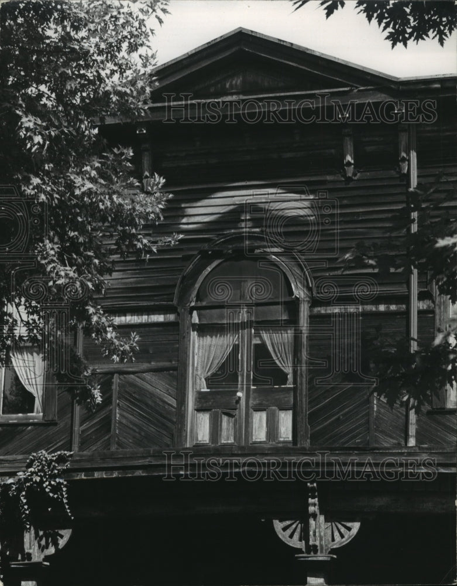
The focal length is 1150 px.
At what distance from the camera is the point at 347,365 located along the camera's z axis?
15.7m

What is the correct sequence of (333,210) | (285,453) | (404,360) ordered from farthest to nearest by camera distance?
(333,210) > (285,453) > (404,360)

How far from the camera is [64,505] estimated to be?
14562 mm

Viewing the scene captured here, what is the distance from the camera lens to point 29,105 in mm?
14258

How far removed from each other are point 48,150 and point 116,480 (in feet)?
14.0

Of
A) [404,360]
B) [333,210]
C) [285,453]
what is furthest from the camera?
[333,210]

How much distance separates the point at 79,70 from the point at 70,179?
1.43 meters

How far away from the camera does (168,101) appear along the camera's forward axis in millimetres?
17188

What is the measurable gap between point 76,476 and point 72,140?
14.2 feet

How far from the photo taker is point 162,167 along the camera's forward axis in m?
17.4

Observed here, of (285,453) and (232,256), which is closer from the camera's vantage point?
(285,453)

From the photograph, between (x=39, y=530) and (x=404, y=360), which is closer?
(x=404, y=360)

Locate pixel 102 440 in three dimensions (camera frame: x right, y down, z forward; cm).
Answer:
(-176, 205, 1600)

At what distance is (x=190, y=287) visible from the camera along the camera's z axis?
16562 mm

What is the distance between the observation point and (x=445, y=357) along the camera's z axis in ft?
38.4

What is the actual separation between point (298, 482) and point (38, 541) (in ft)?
11.1

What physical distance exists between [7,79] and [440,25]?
528 cm

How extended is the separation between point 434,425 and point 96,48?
6.59 m

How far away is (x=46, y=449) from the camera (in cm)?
1622

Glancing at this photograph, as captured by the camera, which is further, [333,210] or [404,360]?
[333,210]

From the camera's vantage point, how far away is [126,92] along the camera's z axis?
15.2m

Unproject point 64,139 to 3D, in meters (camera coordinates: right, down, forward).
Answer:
(-2.11, -1.97, 14.80)

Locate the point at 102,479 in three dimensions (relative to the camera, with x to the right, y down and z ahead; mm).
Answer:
(-1588, 2335, 14445)
